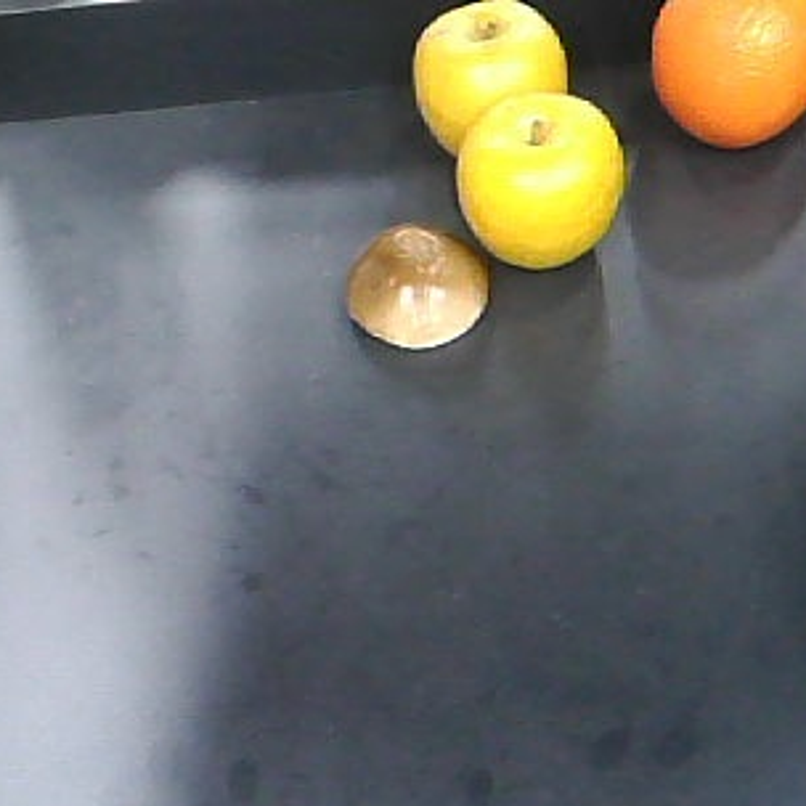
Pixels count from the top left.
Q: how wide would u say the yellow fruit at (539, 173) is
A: Approximately 7.8 centimeters
